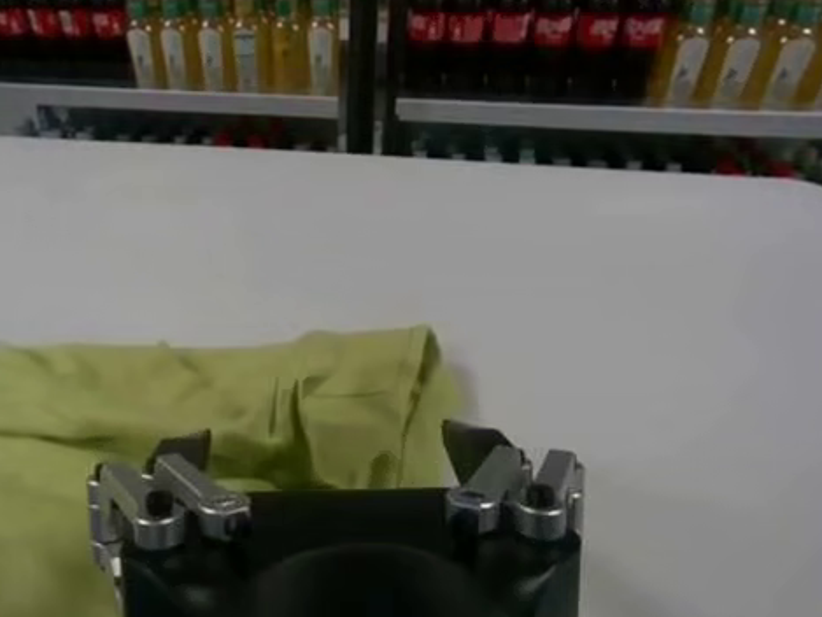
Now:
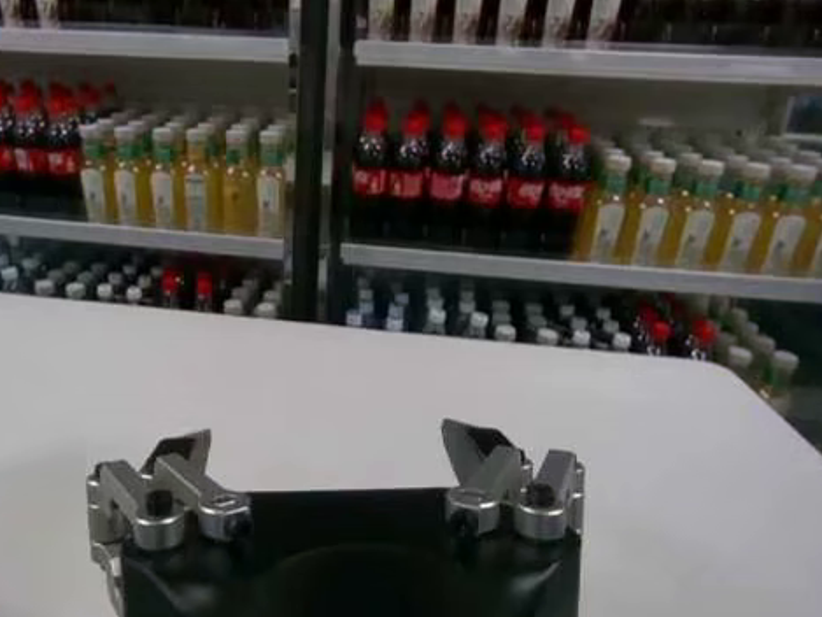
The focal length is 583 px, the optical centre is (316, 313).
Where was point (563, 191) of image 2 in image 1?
[640, 26]
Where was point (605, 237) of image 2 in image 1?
[684, 77]
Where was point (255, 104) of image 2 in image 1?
out of view
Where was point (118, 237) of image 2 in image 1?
[167, 103]
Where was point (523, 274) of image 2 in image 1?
[591, 124]
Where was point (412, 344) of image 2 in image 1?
[480, 171]
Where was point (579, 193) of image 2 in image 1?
[658, 27]
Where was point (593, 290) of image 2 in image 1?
[666, 139]
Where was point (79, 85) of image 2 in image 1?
out of view
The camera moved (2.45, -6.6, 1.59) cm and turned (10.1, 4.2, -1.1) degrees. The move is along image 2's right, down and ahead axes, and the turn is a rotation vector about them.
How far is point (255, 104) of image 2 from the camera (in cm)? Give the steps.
Match in image 1: out of view, so can't triangulate
Depth by eye ≈ 132.5 cm
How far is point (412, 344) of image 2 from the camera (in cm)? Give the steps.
Match in image 1: (480, 171)
Lens distortion: small
Corrected for the turn = (480, 171) rotated by (-10.1, -4.2, 1.1) degrees = (433, 281)
Shift in y = 281 - 344 = -63 px
Pixels from centre = 281 - 313 = -32 px
Depth = (focal length * move down - pixels from centre * move ahead) / shift = (583 * (-6.6) - (-32) * 1.59) / (-63) = (-3847.8 - (-50.88)) / (-63) = -3796.92 / (-63) = 60.3 cm
